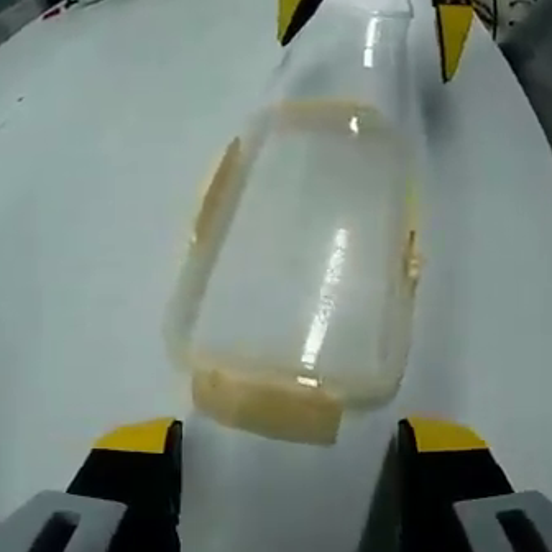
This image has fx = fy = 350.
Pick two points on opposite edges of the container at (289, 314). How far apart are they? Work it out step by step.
Real size: about 12.4 cm
Opposite edges: (205, 189), (415, 219)
Apparent size = sqrt((415 - 205)^2 + (219 - 189)^2) = 212 px
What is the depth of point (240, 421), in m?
0.136
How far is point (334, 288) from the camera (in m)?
0.167
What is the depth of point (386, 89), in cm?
25.5
